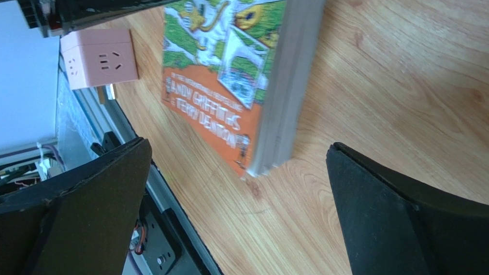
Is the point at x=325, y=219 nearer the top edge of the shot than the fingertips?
No.
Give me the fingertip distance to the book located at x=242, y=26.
Distance is 7.6 cm.
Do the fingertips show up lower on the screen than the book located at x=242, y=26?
Yes.
